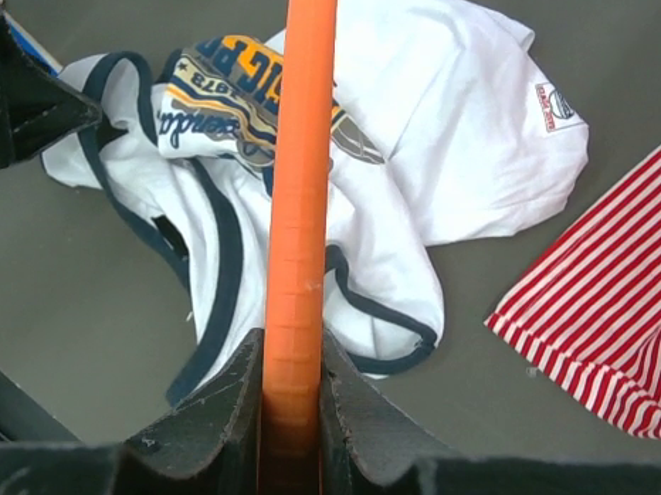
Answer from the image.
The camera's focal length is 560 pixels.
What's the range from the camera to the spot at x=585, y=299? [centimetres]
Roughly 39.9 centimetres
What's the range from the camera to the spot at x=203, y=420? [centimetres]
Roughly 8.4 centimetres
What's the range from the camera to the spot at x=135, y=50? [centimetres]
Roughly 47.5 centimetres
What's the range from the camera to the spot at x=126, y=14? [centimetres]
Roughly 48.6 centimetres
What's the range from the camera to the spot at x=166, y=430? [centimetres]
Roughly 8.0 centimetres
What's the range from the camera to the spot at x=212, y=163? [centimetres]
Roughly 39.5 centimetres
